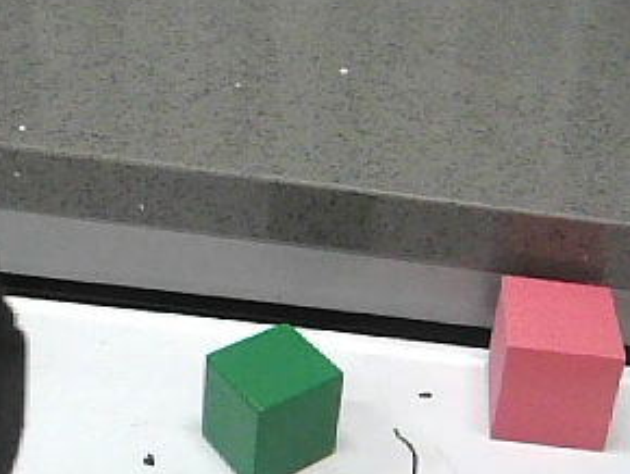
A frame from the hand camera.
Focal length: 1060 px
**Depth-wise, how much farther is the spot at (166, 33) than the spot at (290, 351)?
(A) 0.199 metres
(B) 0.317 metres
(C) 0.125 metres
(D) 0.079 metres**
(A) 0.199 metres

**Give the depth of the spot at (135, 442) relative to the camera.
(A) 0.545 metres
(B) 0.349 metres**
(A) 0.545 metres

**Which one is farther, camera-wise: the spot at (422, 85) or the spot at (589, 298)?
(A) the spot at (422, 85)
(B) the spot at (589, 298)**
(A) the spot at (422, 85)

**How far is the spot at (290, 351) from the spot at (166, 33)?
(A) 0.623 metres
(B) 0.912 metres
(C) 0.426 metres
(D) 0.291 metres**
(D) 0.291 metres

